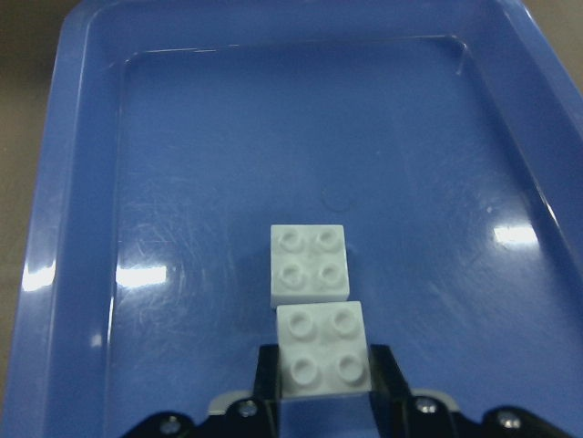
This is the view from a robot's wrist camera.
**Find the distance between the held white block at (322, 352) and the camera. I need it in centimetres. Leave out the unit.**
15.1

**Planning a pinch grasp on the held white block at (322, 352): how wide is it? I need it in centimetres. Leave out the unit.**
3.1

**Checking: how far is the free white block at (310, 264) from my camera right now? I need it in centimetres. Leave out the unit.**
17.8

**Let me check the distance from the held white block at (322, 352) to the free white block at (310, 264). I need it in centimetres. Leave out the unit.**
4.0

